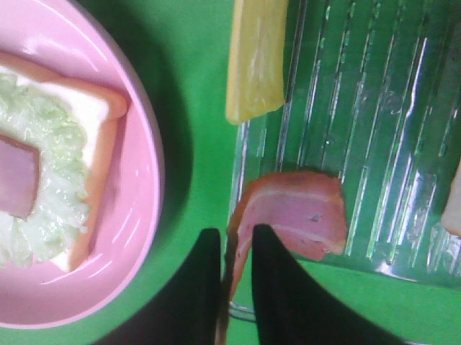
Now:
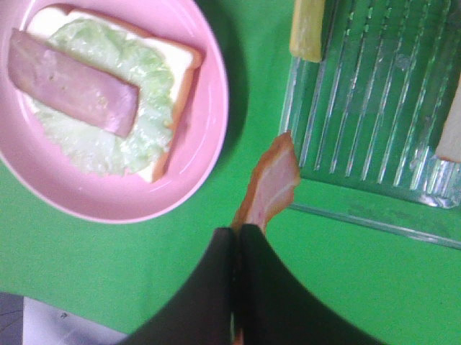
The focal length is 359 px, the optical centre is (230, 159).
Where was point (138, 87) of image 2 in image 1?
[38, 149]
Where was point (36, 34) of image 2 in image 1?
out of view
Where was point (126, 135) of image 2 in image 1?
[27, 214]
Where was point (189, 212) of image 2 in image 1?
[129, 297]
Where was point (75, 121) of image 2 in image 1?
out of view
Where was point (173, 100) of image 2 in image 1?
[87, 165]
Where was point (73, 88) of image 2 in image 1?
out of view
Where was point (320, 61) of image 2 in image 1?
[283, 104]
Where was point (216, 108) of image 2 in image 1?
[149, 172]
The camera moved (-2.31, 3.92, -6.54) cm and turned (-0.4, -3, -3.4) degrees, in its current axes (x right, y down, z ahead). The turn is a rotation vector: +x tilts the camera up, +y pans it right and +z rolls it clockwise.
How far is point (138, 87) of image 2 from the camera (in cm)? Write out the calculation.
Match in image 1: (38, 149)
Lens distortion: small
Without the rotation = (38, 149) rotated by (0.4, 3, 3.4) degrees = (62, 136)
Disparity in x = 62 - 138 = -76 px
Pixels from centre = 62 - 230 = -168 px
Depth = (focal length * move right - pixels from centre * move ahead) / disparity = (359 * (-2.31) - (-168) * (-6.54)) / (-76) = (-829.29 - 1098.72) / (-76) = -1928.01 / (-76) = 25.4 cm
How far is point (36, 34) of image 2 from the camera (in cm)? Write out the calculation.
Match in image 1: out of view, so can't triangulate
Depth by eye: about 26.8 cm
